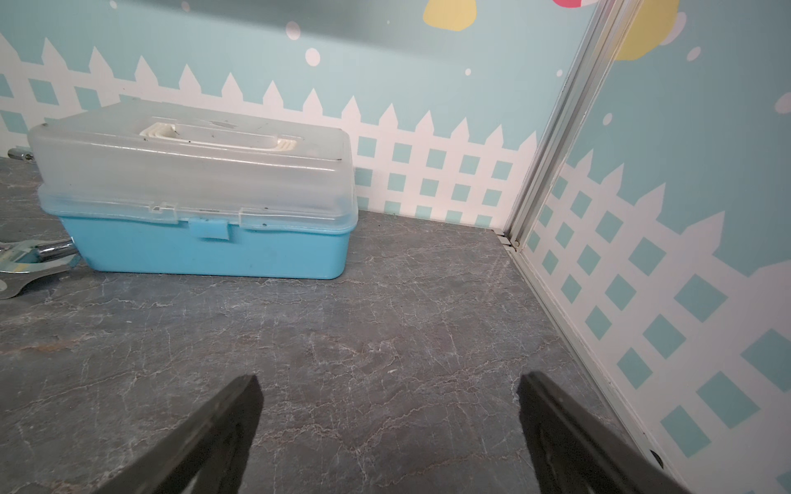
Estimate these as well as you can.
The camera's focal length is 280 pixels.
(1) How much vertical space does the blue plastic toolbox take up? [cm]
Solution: 13
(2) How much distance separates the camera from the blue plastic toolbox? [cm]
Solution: 24
